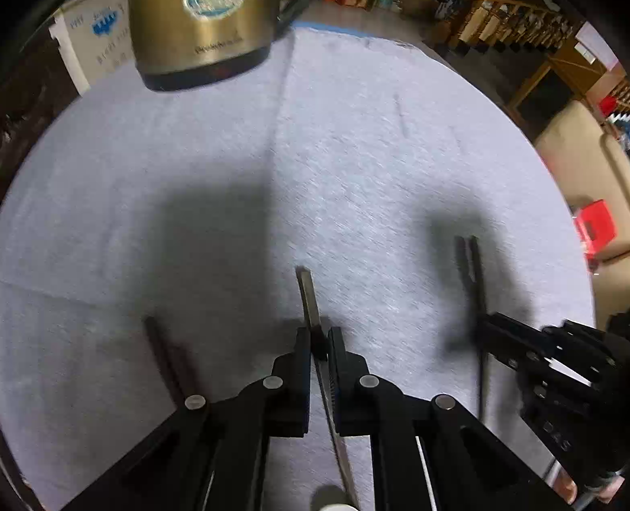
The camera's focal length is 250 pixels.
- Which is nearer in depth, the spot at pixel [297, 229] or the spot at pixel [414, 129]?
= spot at pixel [297, 229]
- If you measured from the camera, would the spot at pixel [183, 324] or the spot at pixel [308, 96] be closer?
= spot at pixel [183, 324]
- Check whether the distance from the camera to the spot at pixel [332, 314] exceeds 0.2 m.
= no
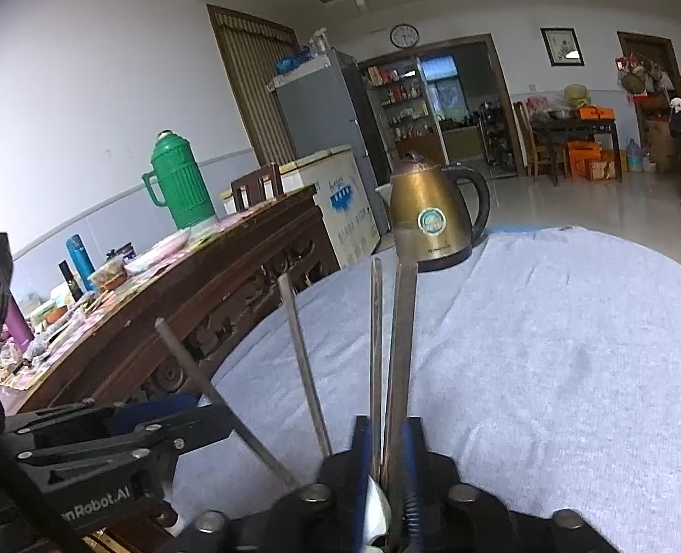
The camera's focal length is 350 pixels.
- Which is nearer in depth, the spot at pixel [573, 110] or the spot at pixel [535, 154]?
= spot at pixel [573, 110]
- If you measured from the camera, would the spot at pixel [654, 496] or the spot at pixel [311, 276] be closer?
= spot at pixel [654, 496]
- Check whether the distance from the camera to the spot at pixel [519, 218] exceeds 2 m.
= yes
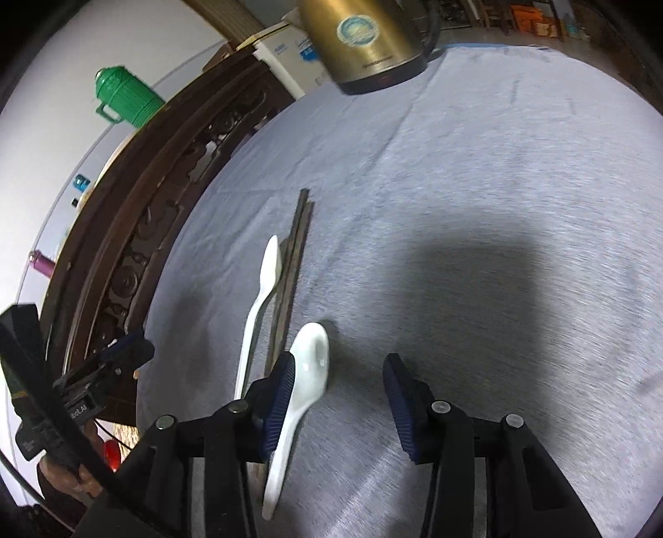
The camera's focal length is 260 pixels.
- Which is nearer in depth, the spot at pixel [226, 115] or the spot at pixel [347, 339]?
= spot at pixel [347, 339]
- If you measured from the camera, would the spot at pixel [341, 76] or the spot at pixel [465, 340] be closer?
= spot at pixel [465, 340]
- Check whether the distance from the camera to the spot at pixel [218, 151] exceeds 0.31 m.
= yes
